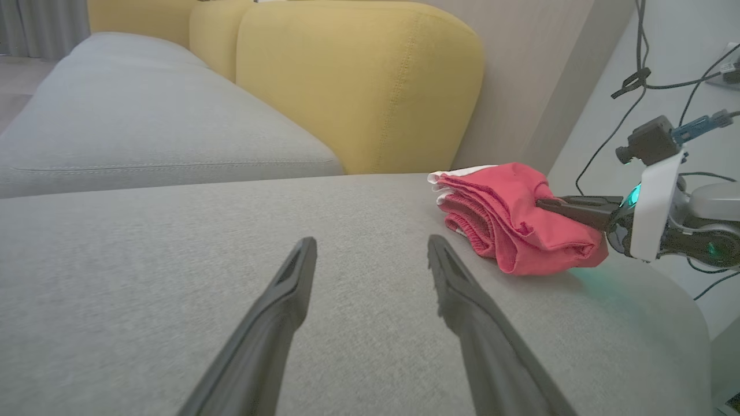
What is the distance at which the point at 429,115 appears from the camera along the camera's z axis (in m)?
0.639

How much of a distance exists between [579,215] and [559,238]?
0.043 m

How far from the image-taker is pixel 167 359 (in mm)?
145

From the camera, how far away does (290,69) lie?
87.6 centimetres

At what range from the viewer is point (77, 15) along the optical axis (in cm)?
214.5

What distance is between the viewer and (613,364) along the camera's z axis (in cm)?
22.9

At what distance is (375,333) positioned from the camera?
192mm

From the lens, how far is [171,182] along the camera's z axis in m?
0.427

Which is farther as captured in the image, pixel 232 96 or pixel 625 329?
pixel 232 96

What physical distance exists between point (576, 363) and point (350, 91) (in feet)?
2.039

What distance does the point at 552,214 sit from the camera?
31.7 centimetres

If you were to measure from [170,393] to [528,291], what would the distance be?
1.016 ft

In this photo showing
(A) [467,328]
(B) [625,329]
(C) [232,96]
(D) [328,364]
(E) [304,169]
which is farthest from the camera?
(C) [232,96]

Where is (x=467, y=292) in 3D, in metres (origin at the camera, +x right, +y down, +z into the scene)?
(0.027, 0.025, 0.075)

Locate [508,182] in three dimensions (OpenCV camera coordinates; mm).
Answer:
(175, -23, 346)

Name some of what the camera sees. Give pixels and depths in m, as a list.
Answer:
- grey sofa seat (173,278): 0.193 m
- yellow back cushion (358,80): 0.634 m

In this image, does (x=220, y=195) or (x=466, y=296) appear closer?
(x=466, y=296)

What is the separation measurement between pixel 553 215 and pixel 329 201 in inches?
10.32
